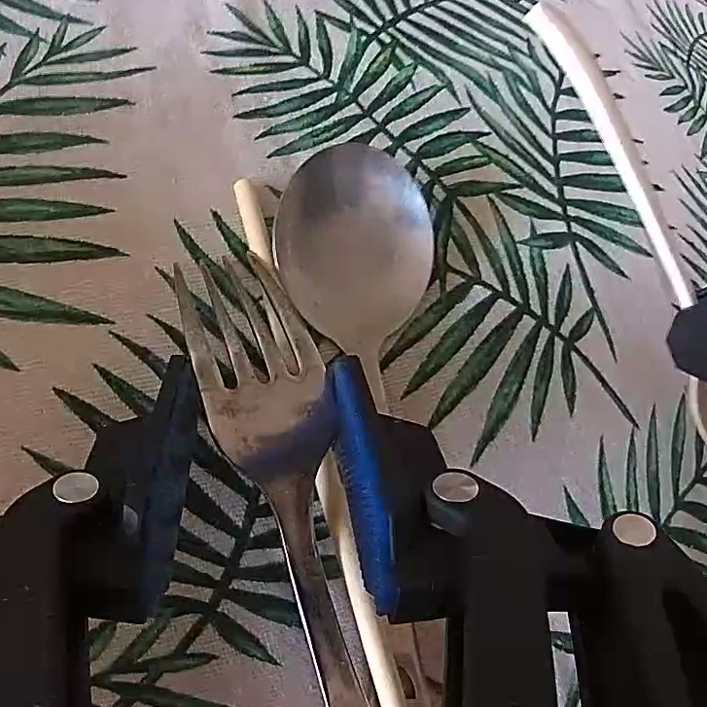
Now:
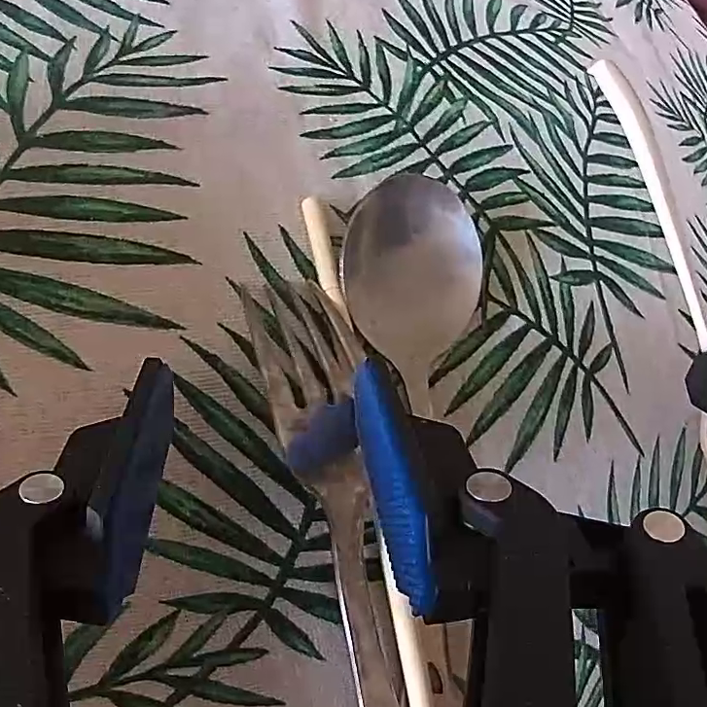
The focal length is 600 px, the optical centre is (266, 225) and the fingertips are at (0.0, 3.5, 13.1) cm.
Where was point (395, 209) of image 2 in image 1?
[327, 183]
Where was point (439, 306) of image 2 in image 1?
[385, 282]
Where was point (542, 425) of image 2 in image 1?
[516, 402]
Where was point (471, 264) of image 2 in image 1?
[419, 234]
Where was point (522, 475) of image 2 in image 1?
[493, 464]
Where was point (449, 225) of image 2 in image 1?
[391, 195]
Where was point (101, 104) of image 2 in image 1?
[28, 106]
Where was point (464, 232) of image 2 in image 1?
[410, 202]
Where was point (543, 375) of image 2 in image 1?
[514, 348]
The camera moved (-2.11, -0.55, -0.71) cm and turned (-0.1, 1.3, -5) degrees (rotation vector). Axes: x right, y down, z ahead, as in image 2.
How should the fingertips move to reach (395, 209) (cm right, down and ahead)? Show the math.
Same point in image 1: (327, 183)
Lens distortion: small
Corrected for the turn = (327, 183) rotated by (0.1, -1.3, 5) degrees = (317, 187)
Disparity in x = 317 - 395 = -78 px
Pixels from centre = 317 - 266 = 51 px
Depth = (focal length · move right - pixels from centre · move ahead) / disparity = (600 · (-2.11) - 51 · (-0.71)) / (-78) = (-1266 - (-36.21)) / (-78) = -1229.79 / (-78) = 15.8 cm
Right of the camera = (x - centre x) · depth / focal length = (395 - 266) · 15.8 / 600 = 3.4 cm
Down from the camera = (y - centre y) · depth / focal length = (209 - 225) · 15.8 / 600 = -0.4 cm
From the fingertips = (right, down, depth) - fingertips = (3.4, -0.4, 15.8) - (0.0, 3.5, 13.1) = (3.4, -3.9, 2.7) cm
Between the fingers? no
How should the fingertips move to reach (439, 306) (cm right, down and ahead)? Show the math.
Same point in image 1: (385, 282)
Lens distortion: small
Corrected for the turn = (385, 282) rotated by (0.1, -1.3, 5) degrees = (366, 290)
Disparity in x = 366 - 439 = -73 px
Pixels from centre = 366 - 266 = 100 px
Depth = (focal length · move right - pixels from centre · move ahead) / disparity = (600 · (-2.11) - 100 · (-0.71)) / (-73) = (-1266 - (-71)) / (-73) = -1195 / (-73) = 16.4 cm
Right of the camera ≈ 4.9 cm
Down from the camera ≈ 2.3 cm
From the fingertips = (right, down, depth) - fingertips = (4.9, 2.3, 16.4) - (0.0, 3.5, 13.1) = (4.9, -1.2, 3.3) cm
Between the fingers? no
